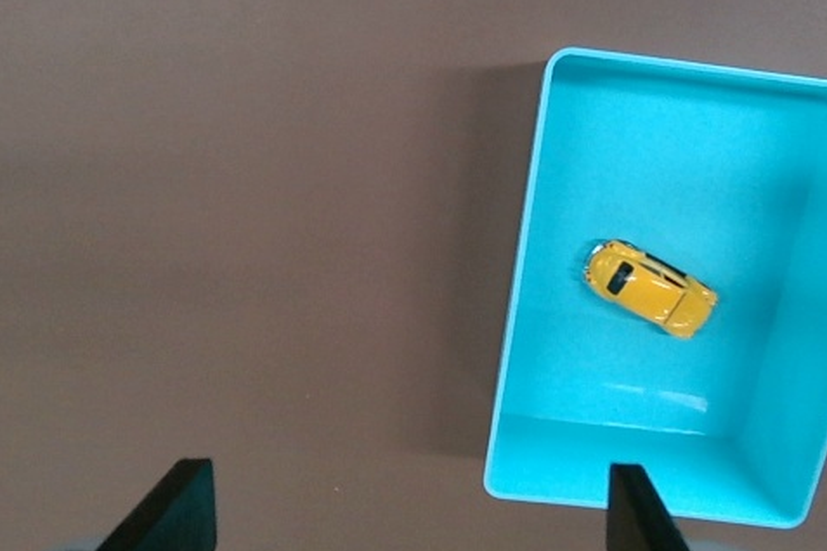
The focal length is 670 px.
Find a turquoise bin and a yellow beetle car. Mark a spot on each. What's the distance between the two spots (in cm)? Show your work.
Turquoise bin: at (763, 181), depth ≈ 52.4 cm
Yellow beetle car: at (625, 276), depth ≈ 51.1 cm
Difference across the image ≈ 13.5 cm
Depth difference = 52.4 - 51.1 = 1.3 cm
Straight-line distance = √(difference across the image² + depth difference²) = √(13.5² + 1.3²) = 13.6 cm
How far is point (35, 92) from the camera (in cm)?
51.0
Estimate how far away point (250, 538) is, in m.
0.620
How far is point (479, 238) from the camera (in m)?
0.540
